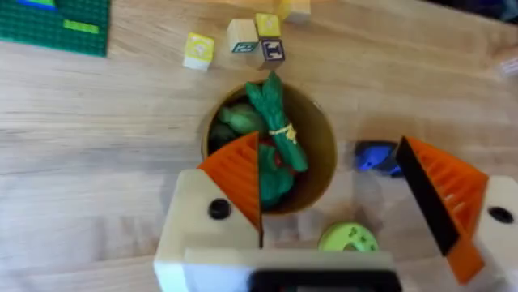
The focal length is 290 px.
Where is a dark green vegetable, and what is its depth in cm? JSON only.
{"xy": [278, 122], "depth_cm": 31.6}
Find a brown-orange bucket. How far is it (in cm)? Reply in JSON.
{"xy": [324, 146], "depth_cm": 33.0}
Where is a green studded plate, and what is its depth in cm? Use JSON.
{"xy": [56, 23], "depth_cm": 34.2}
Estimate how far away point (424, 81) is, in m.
0.547
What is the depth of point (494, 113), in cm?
59.5
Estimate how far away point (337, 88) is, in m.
0.474
